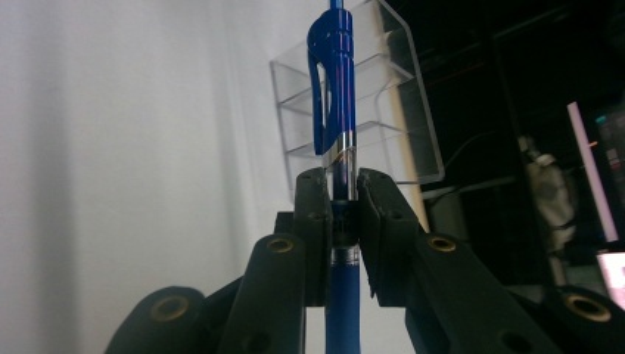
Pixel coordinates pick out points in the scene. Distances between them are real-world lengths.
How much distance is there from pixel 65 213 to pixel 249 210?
0.335 ft

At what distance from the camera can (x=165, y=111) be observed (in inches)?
7.26

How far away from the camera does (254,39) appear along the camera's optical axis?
0.262m

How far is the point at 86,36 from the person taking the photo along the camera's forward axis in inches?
6.28

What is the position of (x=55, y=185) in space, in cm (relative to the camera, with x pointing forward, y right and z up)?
(13.6, -10.9, -0.3)

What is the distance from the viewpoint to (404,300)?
7.7cm

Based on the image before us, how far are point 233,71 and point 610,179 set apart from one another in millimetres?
2010

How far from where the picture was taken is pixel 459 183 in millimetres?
1795

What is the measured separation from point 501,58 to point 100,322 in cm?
230.8

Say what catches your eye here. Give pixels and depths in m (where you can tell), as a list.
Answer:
- blue pen (336, 95): 0.090 m
- organizer (383, 111)

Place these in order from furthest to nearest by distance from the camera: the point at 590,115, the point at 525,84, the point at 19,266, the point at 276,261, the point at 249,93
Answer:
1. the point at 525,84
2. the point at 590,115
3. the point at 249,93
4. the point at 19,266
5. the point at 276,261

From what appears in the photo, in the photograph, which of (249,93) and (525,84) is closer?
(249,93)

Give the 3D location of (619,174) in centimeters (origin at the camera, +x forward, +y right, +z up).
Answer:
(152.9, 148.4, 1.4)

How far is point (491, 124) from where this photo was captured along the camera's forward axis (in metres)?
1.779

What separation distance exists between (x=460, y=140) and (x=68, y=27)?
196.7 centimetres

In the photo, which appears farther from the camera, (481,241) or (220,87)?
(481,241)

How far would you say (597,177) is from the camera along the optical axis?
1568 millimetres

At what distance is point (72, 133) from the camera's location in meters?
0.145
